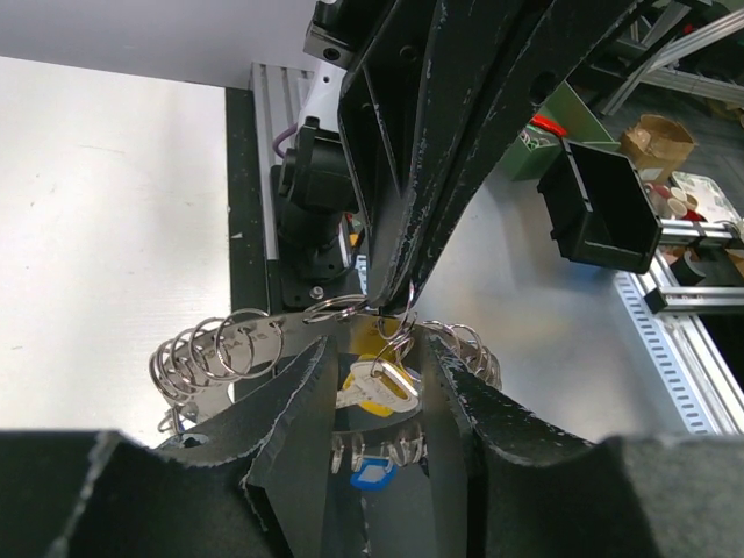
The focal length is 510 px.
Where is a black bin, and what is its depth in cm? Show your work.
Location: (603, 244)
Edge pixels: (542, 193), (659, 223)
Span in the image = sqrt((659 - 542)^2 + (223 - 193)^2) = 121 px
Actual span: about 15.6 cm
Distance from the camera = focal length * actual span / span in the image = 510 * 15.6 / 121 = 65.8 cm
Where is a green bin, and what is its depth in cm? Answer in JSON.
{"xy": [526, 162], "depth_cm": 70.9}
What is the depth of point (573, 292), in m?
0.646
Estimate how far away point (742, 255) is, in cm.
80.9
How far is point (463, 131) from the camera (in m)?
0.144
